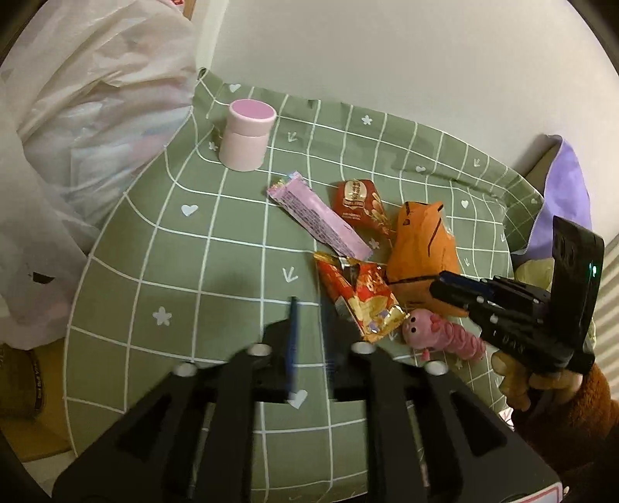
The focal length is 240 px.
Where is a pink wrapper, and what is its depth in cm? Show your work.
Position in the image: (293, 194)
Edges: (309, 232), (331, 210)
Apparent span = √((331 - 309)² + (232 - 210)²) = 31 px
Real span ≈ 3.0 cm
Distance from the camera = focal length × real span / apparent span = 240 × 3.0 / 31 = 23.2 cm
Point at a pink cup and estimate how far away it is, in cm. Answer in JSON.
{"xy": [250, 117], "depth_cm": 19.1}
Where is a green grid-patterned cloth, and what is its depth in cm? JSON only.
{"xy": [192, 259], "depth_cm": 16.9}
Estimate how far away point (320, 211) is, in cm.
22.3
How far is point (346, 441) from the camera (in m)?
0.132
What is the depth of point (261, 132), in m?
0.208
